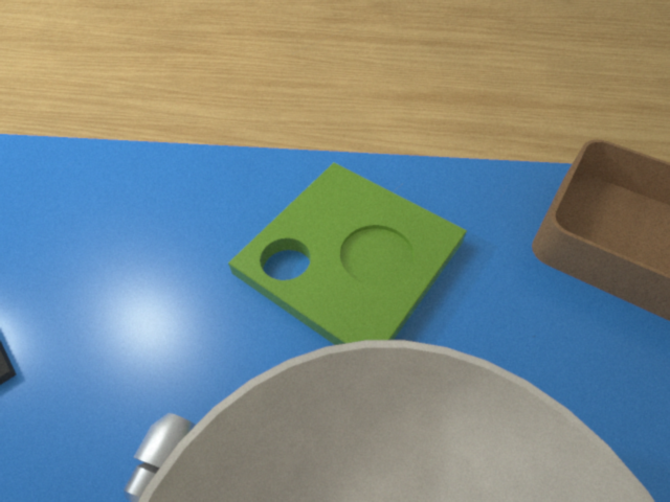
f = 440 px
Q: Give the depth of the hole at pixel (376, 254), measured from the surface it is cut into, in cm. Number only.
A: 0.3
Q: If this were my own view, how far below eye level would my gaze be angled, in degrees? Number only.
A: 55
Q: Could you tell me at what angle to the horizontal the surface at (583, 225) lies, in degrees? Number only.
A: 0
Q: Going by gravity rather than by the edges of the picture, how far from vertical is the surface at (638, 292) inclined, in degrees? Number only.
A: 0
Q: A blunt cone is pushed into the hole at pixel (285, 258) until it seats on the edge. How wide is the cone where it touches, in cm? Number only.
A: 2.8
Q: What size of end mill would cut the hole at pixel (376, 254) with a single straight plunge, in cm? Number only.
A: 4.1
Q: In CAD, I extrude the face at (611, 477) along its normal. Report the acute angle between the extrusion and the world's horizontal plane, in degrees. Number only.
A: 17
